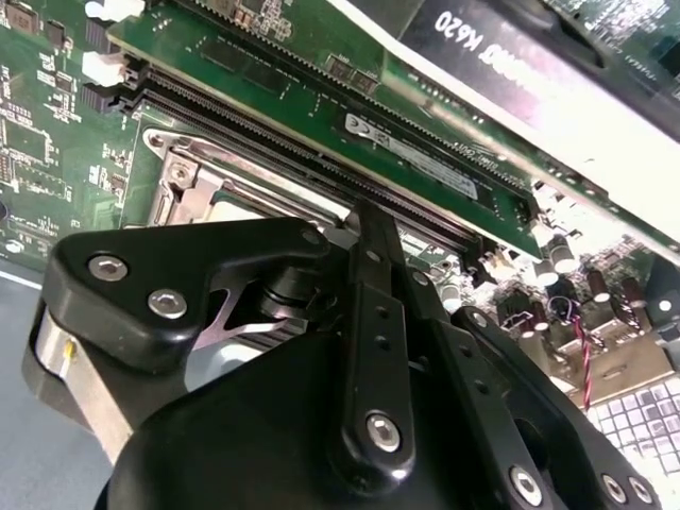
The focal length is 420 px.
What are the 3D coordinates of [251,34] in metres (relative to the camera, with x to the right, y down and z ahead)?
(-0.025, -0.064, 0.122)

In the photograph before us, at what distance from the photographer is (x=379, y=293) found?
0.317ft

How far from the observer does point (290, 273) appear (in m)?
0.105

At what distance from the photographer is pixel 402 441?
0.063 metres

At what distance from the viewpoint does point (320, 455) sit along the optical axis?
62mm

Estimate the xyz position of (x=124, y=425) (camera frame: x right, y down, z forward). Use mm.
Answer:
(-32, 26, 63)

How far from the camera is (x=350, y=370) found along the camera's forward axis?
0.235ft

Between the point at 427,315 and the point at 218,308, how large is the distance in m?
0.050

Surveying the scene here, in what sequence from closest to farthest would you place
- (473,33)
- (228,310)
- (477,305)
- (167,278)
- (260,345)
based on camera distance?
1. (473,33)
2. (167,278)
3. (228,310)
4. (477,305)
5. (260,345)

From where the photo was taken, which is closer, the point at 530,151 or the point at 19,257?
the point at 530,151

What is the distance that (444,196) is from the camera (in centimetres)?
12.4

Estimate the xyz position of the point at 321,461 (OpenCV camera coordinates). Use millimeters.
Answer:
(-2, 30, 61)

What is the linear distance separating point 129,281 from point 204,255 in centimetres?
1.7

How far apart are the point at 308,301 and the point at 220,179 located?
0.224ft

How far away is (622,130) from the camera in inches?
2.35

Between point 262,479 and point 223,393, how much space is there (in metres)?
0.015

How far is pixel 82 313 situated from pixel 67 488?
16.0 cm

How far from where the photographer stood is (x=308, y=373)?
76 mm

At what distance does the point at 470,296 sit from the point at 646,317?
0.237 feet

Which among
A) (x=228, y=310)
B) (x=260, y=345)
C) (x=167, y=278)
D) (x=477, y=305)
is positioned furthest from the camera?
(x=260, y=345)

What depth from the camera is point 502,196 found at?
144mm

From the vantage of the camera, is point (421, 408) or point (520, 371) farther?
point (520, 371)

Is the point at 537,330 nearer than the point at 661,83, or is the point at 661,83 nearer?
the point at 661,83
